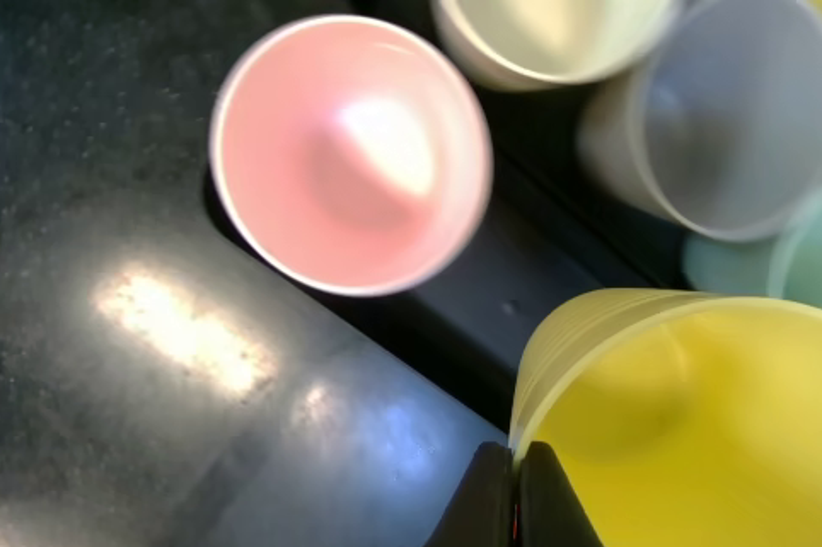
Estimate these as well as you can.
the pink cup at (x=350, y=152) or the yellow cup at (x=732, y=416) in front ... the yellow cup
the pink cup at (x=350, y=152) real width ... 7.7cm
